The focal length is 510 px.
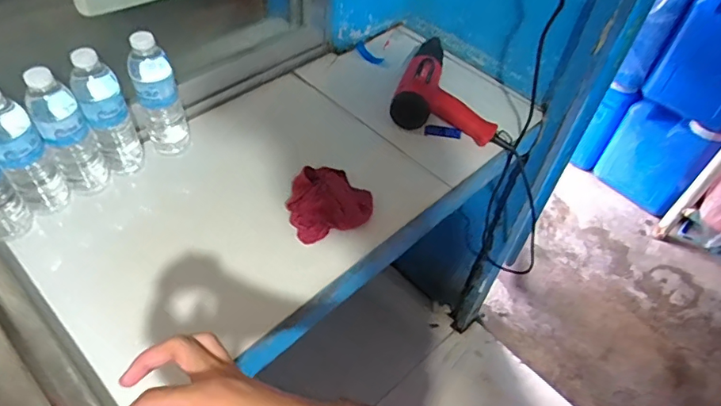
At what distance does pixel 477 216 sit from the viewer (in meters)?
1.245

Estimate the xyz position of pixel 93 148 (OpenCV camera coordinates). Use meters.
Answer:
(-0.400, -0.081, 0.767)

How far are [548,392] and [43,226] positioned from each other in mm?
1302

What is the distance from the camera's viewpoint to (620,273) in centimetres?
175.6

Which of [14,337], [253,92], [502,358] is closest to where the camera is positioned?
[14,337]

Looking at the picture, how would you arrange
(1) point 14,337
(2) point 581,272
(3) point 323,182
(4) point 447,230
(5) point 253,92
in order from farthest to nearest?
(2) point 581,272 > (4) point 447,230 > (5) point 253,92 > (3) point 323,182 > (1) point 14,337

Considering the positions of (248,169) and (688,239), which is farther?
(688,239)

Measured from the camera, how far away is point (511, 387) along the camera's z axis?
4.722 ft

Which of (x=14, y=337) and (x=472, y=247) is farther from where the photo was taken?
(x=472, y=247)

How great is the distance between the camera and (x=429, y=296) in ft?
5.422

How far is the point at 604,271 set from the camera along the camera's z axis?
1.772 meters

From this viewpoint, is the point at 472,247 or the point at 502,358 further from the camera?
the point at 502,358

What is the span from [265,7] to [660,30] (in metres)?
1.166

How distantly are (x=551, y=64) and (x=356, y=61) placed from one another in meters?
0.386

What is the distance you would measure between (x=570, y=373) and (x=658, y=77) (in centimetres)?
97.0

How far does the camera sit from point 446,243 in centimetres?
139.3

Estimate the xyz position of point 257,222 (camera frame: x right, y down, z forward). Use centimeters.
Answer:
(-16.0, 3.0, 78.9)

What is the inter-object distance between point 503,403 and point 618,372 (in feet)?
1.320

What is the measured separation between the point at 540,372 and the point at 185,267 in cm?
120.4

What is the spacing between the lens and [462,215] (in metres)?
1.265

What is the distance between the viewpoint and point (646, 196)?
1.856m

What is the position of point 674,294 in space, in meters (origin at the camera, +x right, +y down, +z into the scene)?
(1.025, 0.299, 1.670)

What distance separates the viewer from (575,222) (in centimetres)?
190.1
